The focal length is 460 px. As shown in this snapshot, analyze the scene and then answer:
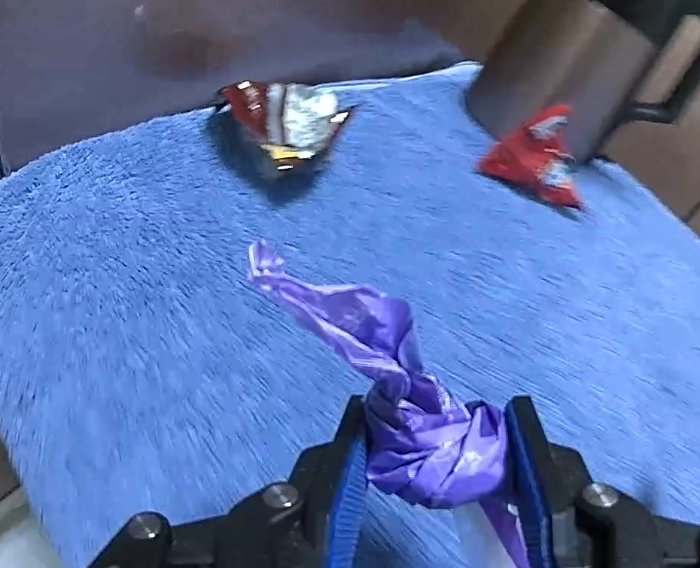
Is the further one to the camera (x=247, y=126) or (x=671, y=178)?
(x=671, y=178)

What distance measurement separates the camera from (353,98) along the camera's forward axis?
36.3 cm

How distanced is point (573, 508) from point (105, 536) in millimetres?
147

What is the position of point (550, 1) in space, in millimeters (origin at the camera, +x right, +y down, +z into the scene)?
(162, -250, 319)

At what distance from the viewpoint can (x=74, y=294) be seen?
18.0 centimetres

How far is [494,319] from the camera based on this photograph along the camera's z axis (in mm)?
245

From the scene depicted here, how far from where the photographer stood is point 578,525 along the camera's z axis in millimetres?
68

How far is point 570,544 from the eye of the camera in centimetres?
6.4

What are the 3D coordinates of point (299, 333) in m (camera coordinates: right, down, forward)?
(-0.023, 0.022, 0.204)

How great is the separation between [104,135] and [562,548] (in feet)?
0.970

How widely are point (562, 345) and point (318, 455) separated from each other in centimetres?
19.8

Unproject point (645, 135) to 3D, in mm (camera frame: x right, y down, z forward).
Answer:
(694, -369, 904)

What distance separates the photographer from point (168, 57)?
25.4 cm

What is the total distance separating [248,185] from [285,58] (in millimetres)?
140

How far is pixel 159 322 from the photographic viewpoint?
186 millimetres

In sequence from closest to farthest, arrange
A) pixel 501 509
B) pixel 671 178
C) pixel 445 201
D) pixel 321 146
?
pixel 501 509, pixel 321 146, pixel 445 201, pixel 671 178

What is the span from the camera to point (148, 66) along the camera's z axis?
24.8 centimetres

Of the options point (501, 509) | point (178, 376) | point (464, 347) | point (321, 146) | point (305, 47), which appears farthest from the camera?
point (305, 47)

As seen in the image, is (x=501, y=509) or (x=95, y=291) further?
(x=95, y=291)

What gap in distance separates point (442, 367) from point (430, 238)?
0.091 meters

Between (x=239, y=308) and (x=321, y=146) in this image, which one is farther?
(x=321, y=146)

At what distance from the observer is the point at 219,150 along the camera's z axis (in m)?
0.268

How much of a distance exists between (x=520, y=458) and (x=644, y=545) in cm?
3.9
